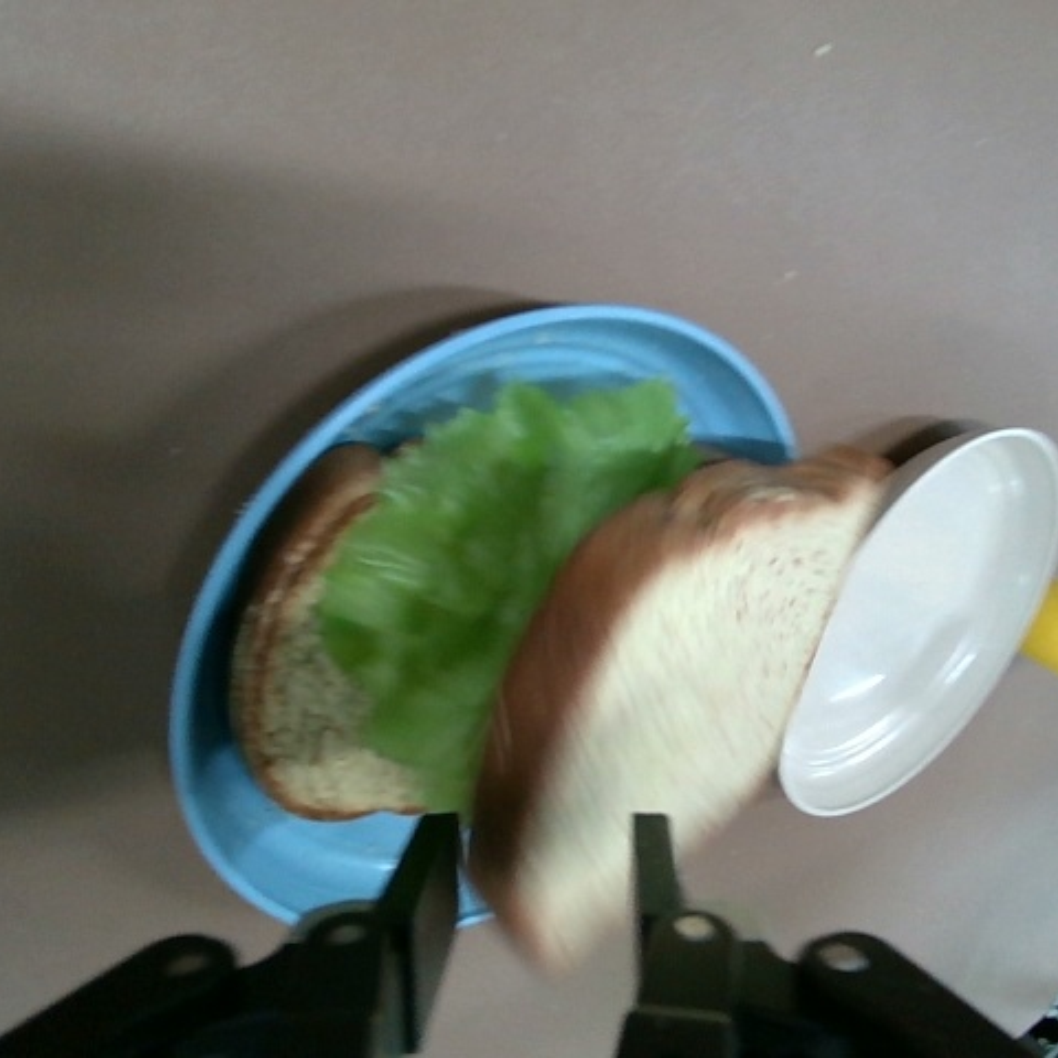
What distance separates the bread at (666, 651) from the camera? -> 7.2 in
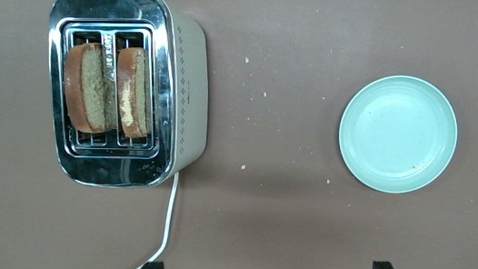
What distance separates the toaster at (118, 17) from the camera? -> 16.4 in
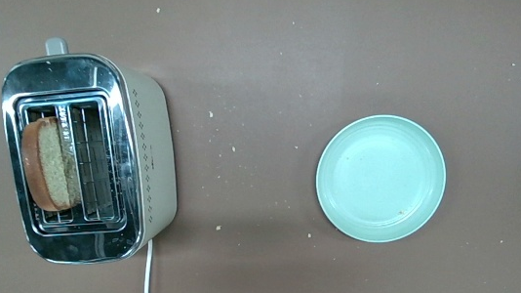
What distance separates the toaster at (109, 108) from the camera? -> 16.9 in
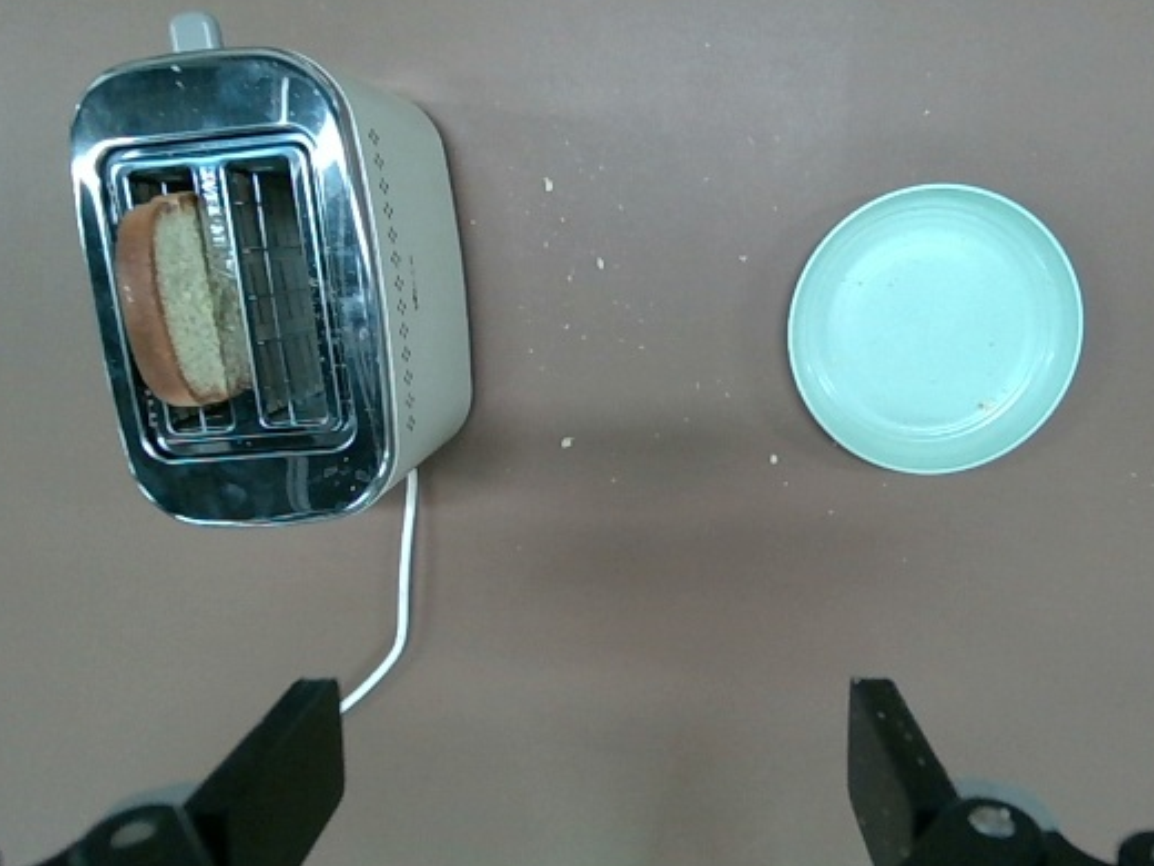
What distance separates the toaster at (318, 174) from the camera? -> 16.9 in
